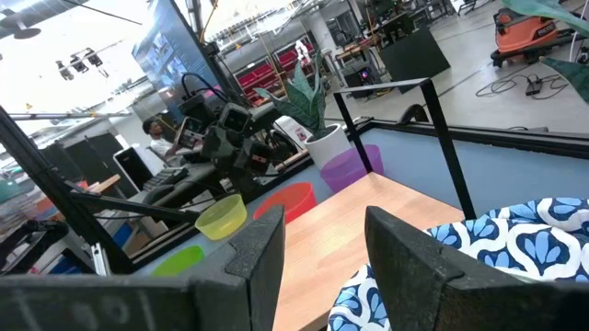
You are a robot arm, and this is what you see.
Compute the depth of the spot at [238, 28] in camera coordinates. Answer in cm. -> Approximately 396.4 centimetres.
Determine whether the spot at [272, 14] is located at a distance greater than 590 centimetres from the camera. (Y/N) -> N.
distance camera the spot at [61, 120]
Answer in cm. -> Approximately 362.8 centimetres.
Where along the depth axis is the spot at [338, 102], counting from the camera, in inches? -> Approximately 17.2 inches.
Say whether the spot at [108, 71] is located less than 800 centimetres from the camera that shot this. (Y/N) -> Y.
